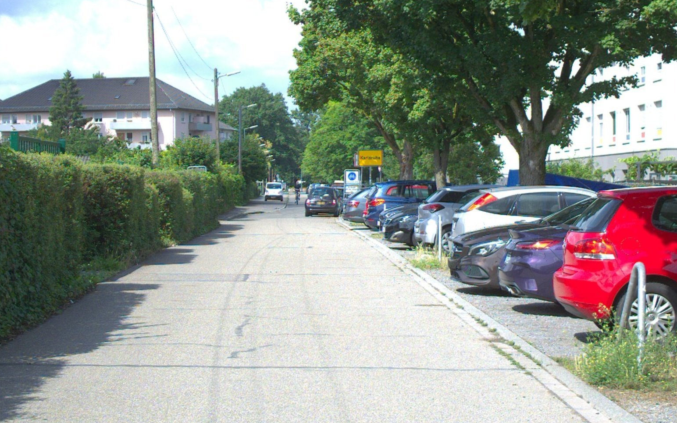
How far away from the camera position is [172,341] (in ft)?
46.4

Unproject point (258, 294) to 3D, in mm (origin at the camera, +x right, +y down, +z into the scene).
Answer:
(-1058, 1092, 19908)

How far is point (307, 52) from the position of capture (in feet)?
193

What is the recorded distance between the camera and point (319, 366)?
40.8 ft

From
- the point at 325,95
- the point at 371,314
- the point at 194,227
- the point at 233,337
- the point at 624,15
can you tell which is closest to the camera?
the point at 233,337

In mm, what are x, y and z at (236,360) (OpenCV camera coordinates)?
(-864, 1255, 12691)

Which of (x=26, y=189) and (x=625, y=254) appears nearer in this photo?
(x=625, y=254)

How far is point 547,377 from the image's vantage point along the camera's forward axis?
11.9 metres

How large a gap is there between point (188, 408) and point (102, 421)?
28.0 inches

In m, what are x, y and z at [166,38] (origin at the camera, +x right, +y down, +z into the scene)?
(-4.75, -4.75, 41.35)

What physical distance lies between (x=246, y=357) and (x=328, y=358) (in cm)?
71

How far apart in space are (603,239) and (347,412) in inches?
175

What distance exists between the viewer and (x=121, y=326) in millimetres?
15331

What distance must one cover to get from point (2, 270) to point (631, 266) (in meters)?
5.64

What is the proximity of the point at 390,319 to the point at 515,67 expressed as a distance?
9.80 metres

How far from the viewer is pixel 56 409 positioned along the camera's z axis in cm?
997

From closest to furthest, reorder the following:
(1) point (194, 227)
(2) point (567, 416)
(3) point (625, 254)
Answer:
(2) point (567, 416), (3) point (625, 254), (1) point (194, 227)

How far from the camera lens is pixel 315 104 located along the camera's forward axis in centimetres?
5691

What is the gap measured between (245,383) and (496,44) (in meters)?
17.4

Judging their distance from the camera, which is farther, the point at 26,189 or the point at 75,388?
the point at 26,189

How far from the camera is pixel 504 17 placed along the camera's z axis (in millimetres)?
25099

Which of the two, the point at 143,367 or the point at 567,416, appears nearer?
the point at 567,416

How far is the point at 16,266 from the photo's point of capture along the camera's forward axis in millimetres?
14509
